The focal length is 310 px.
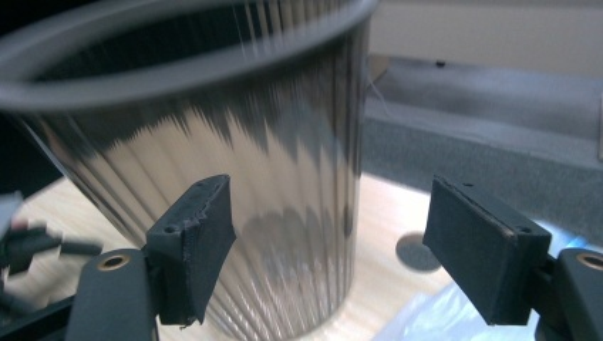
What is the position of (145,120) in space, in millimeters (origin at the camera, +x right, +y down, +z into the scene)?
(-55, -18, 109)

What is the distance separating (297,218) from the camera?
0.556ft

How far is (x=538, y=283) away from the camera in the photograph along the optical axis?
6.5 cm

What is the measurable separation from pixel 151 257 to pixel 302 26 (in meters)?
0.214

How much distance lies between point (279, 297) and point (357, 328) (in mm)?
108

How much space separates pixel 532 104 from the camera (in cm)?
159.1

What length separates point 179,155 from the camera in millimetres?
122

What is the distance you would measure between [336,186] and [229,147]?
0.237 feet

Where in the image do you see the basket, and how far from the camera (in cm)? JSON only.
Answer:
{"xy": [214, 142], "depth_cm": 12.2}

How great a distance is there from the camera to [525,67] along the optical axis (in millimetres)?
1209

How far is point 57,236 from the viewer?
1.156 feet

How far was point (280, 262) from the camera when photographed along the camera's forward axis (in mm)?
186

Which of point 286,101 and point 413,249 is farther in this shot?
point 413,249

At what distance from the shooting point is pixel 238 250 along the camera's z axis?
0.169 metres

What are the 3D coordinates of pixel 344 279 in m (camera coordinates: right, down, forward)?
(0.037, 0.092, 0.261)

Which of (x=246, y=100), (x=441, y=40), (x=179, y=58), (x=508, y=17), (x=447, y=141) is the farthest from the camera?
(x=447, y=141)

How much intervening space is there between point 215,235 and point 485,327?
280 millimetres

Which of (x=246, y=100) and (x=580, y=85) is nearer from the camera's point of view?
(x=246, y=100)
